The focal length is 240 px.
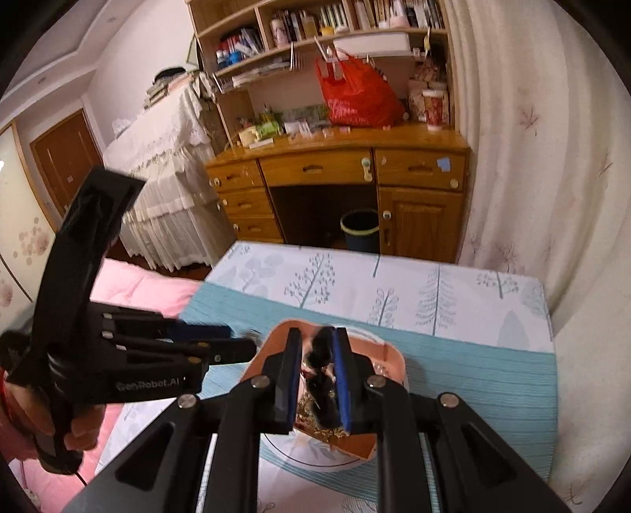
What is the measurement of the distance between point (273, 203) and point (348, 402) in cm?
112.4

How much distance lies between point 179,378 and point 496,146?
2.330 feet

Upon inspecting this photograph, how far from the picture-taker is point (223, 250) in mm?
1385

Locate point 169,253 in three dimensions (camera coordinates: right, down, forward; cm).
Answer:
(-106.4, -13.7, 151.1)

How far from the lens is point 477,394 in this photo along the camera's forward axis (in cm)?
22.1

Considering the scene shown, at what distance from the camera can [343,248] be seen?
1.509 metres

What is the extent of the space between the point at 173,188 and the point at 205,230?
311 millimetres

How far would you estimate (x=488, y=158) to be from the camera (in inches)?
18.92

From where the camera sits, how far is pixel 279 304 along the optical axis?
398 mm

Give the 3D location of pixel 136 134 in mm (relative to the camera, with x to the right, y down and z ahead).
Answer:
(-1262, -963, 1119)

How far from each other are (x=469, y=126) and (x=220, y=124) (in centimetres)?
123.5

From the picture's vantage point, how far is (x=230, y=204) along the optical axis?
1.184 metres

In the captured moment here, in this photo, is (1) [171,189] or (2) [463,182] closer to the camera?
(2) [463,182]

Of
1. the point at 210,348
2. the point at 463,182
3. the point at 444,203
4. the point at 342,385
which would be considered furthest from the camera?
the point at 444,203

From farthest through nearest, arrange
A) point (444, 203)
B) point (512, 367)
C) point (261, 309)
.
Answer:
1. point (444, 203)
2. point (261, 309)
3. point (512, 367)

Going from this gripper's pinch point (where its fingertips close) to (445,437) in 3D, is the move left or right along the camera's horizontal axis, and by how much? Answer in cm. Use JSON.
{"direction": "right", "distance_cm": 3.4}

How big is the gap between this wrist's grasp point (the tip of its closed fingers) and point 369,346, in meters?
0.168

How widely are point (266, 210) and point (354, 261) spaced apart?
2.707 feet

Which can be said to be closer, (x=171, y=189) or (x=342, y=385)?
(x=342, y=385)

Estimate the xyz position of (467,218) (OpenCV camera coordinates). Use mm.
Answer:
(578, -205, 774)

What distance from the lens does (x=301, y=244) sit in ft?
4.637

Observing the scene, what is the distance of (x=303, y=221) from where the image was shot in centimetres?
137.5

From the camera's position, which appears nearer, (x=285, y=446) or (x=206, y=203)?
(x=285, y=446)

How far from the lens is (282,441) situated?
239 mm

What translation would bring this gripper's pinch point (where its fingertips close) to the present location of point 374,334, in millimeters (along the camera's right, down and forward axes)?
(79, 50, 192)

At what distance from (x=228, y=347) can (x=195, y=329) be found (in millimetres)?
59

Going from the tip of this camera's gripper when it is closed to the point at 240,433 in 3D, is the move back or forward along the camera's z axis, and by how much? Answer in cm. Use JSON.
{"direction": "back", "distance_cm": 7.9}
